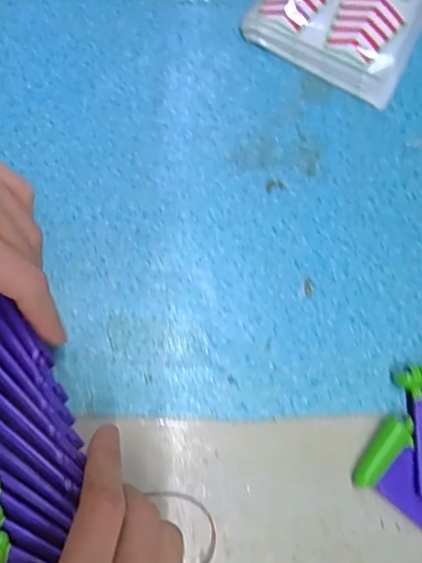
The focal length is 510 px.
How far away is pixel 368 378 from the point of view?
0.972ft

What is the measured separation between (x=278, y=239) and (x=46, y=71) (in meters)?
0.186

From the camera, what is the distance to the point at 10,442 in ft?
0.741

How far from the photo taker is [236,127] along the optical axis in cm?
32.7

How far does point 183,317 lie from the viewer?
289 millimetres

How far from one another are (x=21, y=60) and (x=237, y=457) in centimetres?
27.9

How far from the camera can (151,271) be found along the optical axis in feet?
0.960

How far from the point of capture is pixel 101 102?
316mm

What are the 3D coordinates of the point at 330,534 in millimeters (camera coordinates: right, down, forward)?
(58, 127, 275)

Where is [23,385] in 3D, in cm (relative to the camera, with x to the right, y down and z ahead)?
(-8.9, 4.9, 23.3)

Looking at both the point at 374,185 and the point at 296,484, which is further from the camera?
the point at 374,185

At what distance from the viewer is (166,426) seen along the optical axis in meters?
0.273

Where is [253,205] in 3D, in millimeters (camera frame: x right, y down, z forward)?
(25, -47, 313)

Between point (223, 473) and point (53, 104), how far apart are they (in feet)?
0.795

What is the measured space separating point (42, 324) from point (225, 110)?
18.6cm

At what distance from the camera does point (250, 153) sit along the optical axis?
1.058ft

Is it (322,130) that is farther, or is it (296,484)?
(322,130)

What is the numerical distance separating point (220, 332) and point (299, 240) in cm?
7.5

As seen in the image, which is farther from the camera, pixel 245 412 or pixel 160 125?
pixel 160 125

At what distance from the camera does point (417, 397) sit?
0.289 m

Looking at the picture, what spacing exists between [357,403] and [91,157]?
0.687 ft
